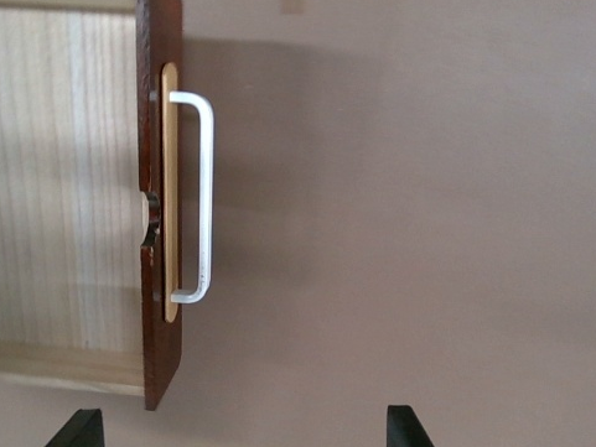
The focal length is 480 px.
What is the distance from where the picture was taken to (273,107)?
1.621ft

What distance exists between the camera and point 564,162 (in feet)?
1.592

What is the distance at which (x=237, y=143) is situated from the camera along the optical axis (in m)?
0.508

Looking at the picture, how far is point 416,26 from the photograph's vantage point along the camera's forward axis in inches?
18.23

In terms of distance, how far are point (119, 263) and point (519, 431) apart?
0.494 meters

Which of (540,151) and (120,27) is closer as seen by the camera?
(120,27)

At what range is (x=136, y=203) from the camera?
412 mm

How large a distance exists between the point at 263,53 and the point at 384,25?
0.120 m

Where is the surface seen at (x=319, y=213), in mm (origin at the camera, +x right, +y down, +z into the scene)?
(22, -10, 520)

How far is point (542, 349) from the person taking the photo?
1.773 ft

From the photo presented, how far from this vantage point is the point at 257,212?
52.7 cm

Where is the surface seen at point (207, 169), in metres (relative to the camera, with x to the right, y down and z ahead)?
(-0.074, -0.044, 0.390)

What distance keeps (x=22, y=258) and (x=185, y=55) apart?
0.826ft

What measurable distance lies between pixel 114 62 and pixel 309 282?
0.986ft

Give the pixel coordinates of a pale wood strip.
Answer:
(170, 195)

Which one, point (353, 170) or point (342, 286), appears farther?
point (342, 286)

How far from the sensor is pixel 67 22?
1.207ft

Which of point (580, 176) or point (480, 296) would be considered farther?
point (480, 296)
